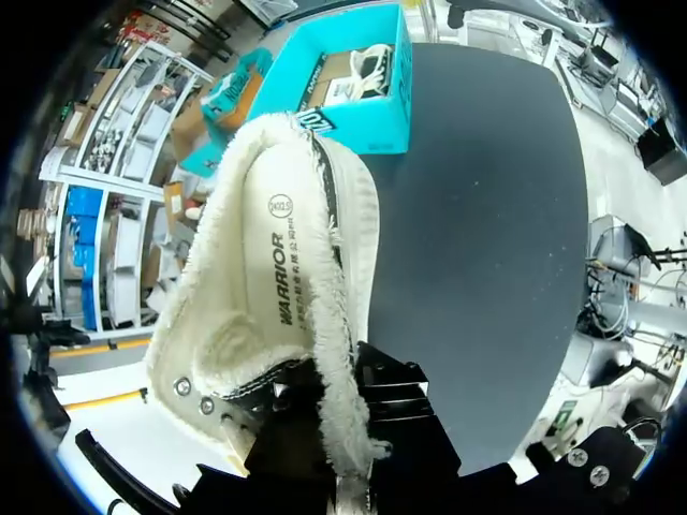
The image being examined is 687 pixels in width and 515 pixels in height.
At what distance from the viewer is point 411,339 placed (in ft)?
1.235

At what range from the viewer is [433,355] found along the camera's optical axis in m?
0.360

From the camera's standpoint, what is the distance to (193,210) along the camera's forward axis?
139.7 cm

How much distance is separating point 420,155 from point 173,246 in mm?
1791

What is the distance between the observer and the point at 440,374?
0.352m

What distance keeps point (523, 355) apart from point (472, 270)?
0.631 ft

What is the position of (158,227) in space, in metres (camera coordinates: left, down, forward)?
(1.808, -0.338, 1.553)

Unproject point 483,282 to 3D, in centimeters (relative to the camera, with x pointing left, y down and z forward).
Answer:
(-22.5, 3.2, 33.5)

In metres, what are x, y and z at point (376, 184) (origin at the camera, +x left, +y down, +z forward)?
(-0.049, -0.150, 0.408)

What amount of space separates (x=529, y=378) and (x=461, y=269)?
0.862 feet

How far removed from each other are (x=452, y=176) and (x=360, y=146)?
7.02 inches

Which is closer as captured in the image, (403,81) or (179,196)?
(403,81)

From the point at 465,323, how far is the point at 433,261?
0.402 ft

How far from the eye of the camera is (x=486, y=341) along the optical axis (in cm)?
32.6

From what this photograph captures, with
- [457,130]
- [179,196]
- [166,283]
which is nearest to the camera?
[457,130]

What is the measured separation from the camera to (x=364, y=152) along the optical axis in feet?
1.340

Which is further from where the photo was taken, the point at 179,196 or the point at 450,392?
the point at 179,196

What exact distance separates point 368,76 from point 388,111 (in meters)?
0.167

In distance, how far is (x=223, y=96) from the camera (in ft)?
2.911

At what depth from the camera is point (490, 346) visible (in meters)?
0.323

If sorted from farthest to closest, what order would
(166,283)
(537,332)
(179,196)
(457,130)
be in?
1. (166,283)
2. (179,196)
3. (457,130)
4. (537,332)

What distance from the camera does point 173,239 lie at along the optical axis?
4.433 ft

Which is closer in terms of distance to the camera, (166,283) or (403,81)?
(403,81)
